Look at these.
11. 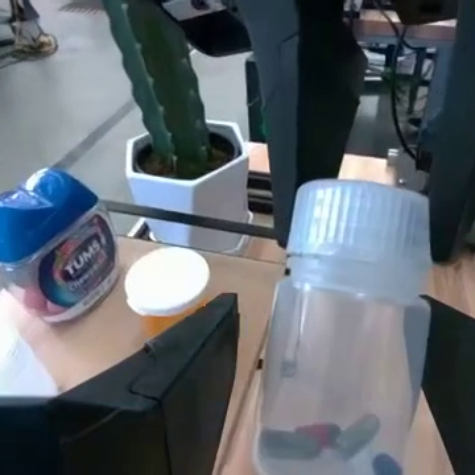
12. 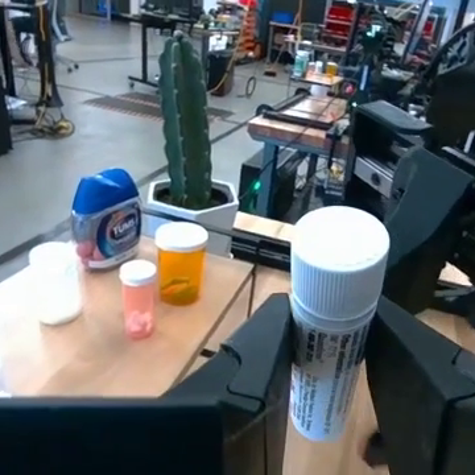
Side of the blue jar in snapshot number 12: left.
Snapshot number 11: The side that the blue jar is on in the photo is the left.
